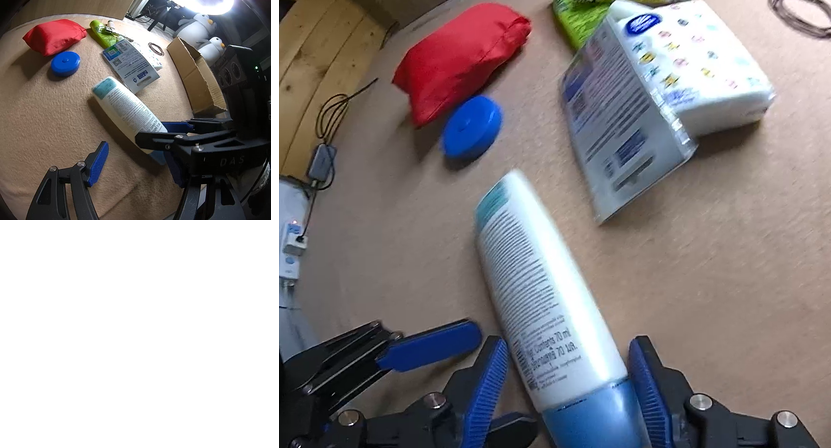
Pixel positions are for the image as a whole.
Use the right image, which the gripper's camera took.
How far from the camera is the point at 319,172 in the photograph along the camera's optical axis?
0.422m

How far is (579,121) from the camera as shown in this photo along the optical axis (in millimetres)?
155

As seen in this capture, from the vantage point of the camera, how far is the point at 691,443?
54mm

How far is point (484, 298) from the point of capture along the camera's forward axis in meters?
0.167

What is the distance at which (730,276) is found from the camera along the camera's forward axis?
107mm

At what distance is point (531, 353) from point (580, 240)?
59 mm

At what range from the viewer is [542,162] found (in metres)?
0.172

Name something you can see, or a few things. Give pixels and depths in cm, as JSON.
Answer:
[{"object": "tan carpet", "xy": [761, 268], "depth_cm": 10.1}, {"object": "white tissue pack", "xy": [708, 67], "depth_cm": 10.5}]

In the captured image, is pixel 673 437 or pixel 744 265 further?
pixel 744 265

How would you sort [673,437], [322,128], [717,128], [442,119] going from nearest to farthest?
[673,437] < [717,128] < [442,119] < [322,128]

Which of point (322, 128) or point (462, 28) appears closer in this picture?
point (462, 28)

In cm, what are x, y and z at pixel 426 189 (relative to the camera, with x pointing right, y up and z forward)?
(-10.3, 3.0, 22.8)

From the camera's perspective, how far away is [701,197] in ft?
0.400

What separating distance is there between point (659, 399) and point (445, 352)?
11.9cm

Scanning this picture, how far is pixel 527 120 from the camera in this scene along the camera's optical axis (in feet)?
0.619

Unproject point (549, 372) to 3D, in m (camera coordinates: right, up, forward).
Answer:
(-0.002, -0.055, 0.104)

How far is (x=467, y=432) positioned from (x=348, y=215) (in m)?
0.353

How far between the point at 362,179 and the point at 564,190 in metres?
0.293
